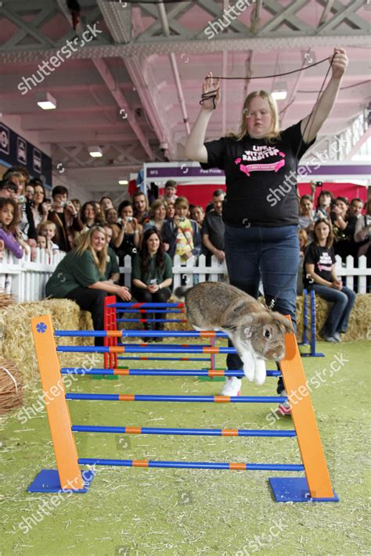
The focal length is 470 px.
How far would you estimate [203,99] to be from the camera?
7.38 feet

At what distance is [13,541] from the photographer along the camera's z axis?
4.85 feet

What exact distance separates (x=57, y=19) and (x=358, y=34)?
4.63 m

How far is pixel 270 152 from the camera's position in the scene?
2324mm

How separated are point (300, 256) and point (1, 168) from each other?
773cm

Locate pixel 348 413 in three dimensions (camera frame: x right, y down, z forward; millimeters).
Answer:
(954, 792, 2721)

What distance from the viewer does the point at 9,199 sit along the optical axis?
4.18 metres

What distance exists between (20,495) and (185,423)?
1.01 m

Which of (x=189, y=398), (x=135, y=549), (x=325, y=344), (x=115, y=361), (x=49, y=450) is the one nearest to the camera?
(x=135, y=549)

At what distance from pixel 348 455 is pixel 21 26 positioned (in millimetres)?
7046

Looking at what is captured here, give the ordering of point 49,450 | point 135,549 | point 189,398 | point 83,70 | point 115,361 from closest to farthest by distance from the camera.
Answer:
1. point 135,549
2. point 189,398
3. point 49,450
4. point 115,361
5. point 83,70

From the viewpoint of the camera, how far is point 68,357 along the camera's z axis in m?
4.29

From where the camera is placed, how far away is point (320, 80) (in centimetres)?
1052

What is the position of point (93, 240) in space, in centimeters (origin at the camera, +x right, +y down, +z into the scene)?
(-96, -39, 488)

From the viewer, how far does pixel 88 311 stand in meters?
5.02

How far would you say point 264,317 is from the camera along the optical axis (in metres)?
1.97

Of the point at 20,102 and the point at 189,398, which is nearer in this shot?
the point at 189,398

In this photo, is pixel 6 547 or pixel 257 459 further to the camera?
pixel 257 459

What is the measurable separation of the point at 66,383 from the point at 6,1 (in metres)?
6.05

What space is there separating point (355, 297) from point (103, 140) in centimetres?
1099

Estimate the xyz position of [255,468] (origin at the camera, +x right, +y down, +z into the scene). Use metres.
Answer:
(0.26, 0.70, 1.72)

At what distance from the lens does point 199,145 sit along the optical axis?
2.33m

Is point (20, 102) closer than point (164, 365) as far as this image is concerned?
No
